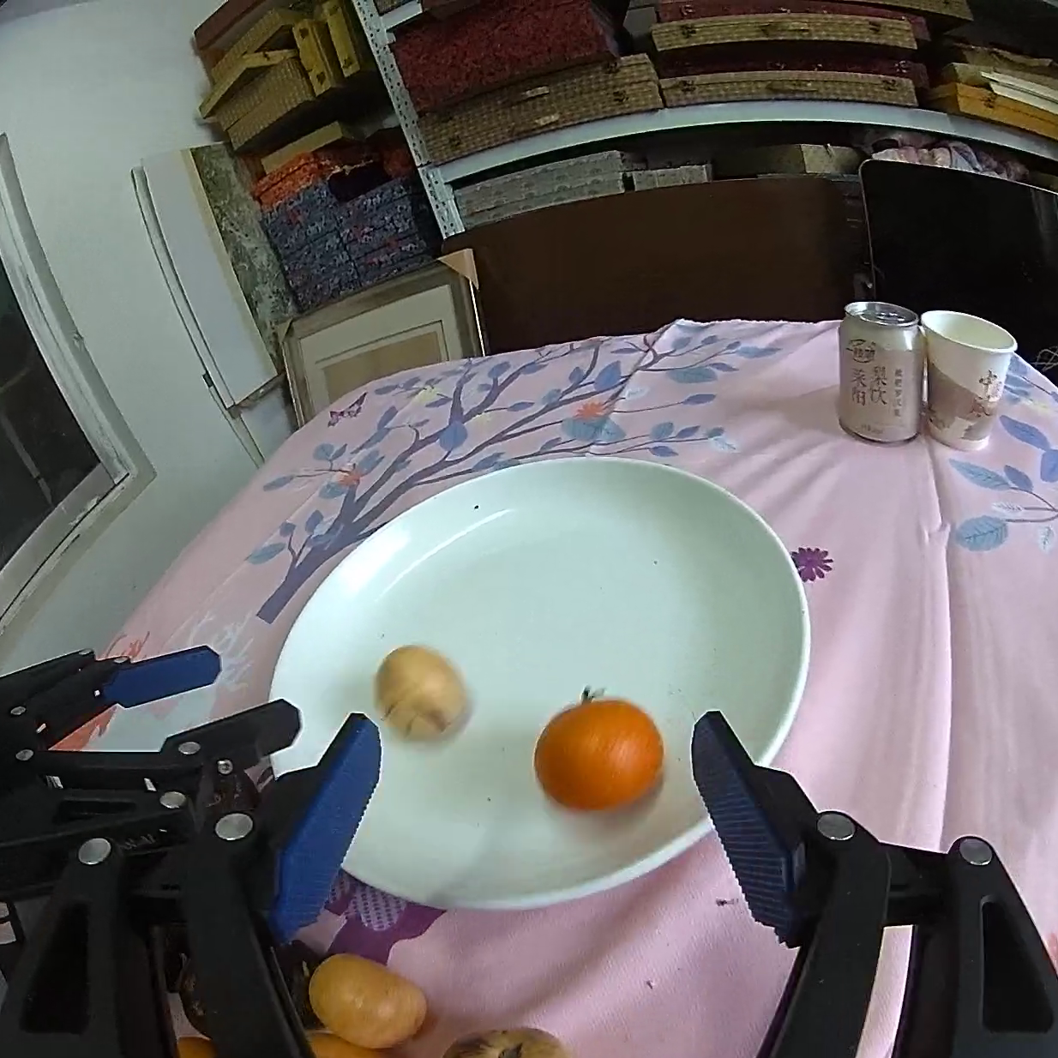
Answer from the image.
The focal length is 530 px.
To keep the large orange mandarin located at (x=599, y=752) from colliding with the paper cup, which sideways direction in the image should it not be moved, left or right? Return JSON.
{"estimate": "right"}
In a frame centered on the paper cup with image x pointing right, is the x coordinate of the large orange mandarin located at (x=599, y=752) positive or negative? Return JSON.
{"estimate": "negative"}
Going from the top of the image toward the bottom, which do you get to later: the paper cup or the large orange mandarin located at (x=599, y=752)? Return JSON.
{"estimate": "the large orange mandarin"}
